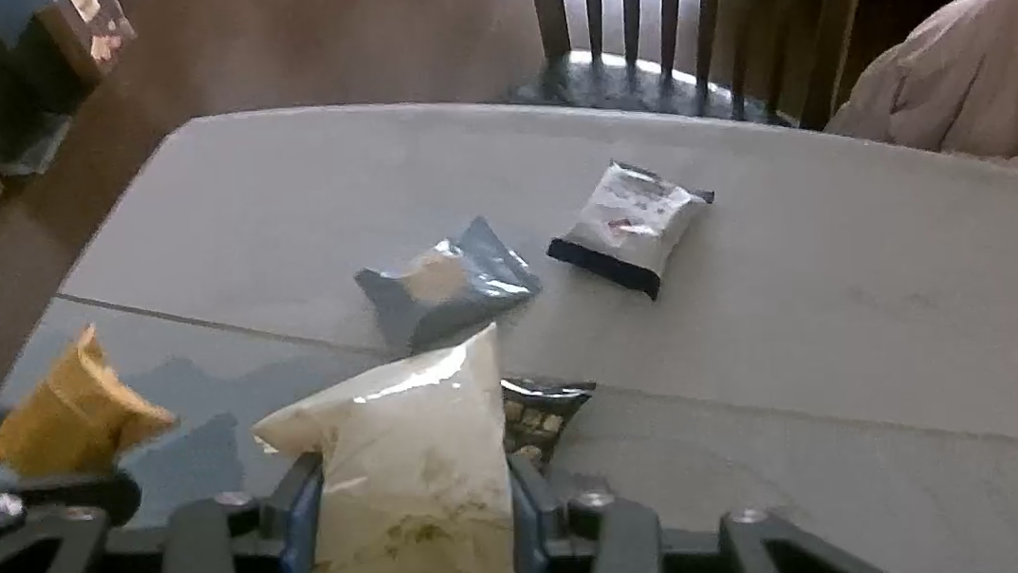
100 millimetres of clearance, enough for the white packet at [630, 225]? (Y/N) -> Y
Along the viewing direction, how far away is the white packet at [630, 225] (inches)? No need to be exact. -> The camera is 14 inches from the white packet at [630, 225].
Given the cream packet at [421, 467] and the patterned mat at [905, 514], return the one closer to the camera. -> The cream packet, it seems.
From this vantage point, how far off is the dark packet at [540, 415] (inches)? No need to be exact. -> Approximately 12 inches.
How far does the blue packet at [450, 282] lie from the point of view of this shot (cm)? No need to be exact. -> Somewhere near 38 centimetres.
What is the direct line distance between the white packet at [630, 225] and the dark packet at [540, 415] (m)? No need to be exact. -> Just about 0.12 metres.
